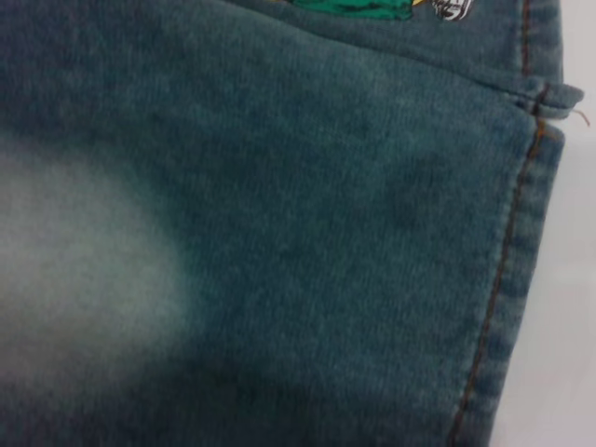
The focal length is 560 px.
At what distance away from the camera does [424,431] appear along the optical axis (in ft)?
0.690

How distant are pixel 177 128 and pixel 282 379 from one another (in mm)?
106

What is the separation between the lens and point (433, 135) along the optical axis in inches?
9.11

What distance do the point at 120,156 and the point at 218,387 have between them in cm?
9.6

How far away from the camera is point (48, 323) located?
208 millimetres

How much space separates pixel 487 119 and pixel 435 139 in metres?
0.023

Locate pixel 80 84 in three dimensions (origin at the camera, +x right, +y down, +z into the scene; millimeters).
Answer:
(-87, -55, 221)

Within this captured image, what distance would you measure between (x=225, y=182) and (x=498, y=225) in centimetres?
11.2

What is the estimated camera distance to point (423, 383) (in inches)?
8.42

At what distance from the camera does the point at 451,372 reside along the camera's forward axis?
0.216m

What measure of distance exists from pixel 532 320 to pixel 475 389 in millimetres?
36

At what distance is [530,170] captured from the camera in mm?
235

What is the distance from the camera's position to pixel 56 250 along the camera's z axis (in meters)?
0.214

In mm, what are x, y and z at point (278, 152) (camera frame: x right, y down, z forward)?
(-10, -29, 228)

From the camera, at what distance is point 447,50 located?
24.4cm

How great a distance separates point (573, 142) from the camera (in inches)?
9.54

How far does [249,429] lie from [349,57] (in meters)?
0.149

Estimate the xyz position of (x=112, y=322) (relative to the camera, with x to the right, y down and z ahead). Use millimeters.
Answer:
(-71, 36, 210)
